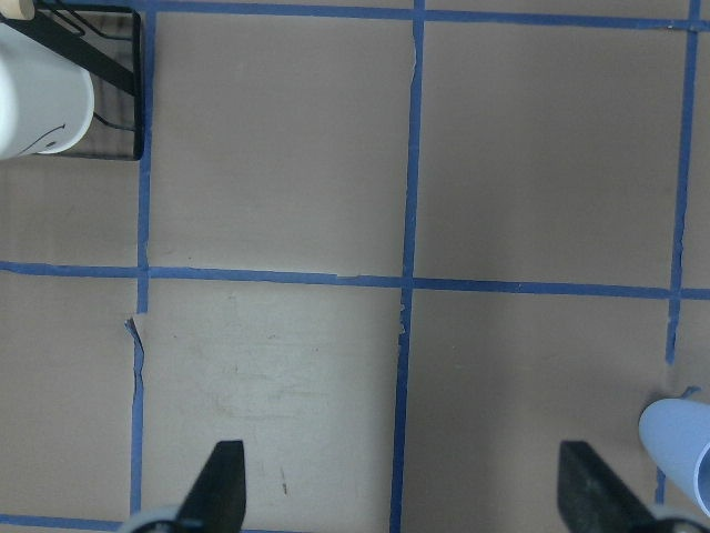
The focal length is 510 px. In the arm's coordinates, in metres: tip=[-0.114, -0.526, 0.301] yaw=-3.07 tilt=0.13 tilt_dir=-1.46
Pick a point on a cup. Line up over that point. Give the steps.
Cup: pixel (46, 91)
Spot straight below the gripper: (377, 336)
Gap right in the picture ≈ -0.218 m
Gap up in the picture ≈ 0.182 m
Picture right, in the arm's axes = (cos(yaw), sin(yaw)) = (cos(-3.07), sin(-3.07)) = (-0.997, -0.072)
Picture up, in the arm's axes = (-sin(yaw), cos(yaw)) = (0.072, -0.997)
Move = gap right · picture right + gap up · picture up = -0.218 · (-0.997, -0.072) + 0.182 · (0.072, -0.997) = (0.230, -0.166) m
Target = tip + move = (-0.114, -0.526) + (0.230, -0.166) = (0.116, -0.692) m
Distance to move = √(0.230² + (-0.166)²) = 0.284 m
Already lined up (within 0.02 m)? 0.284 ≥ 0.02, so no
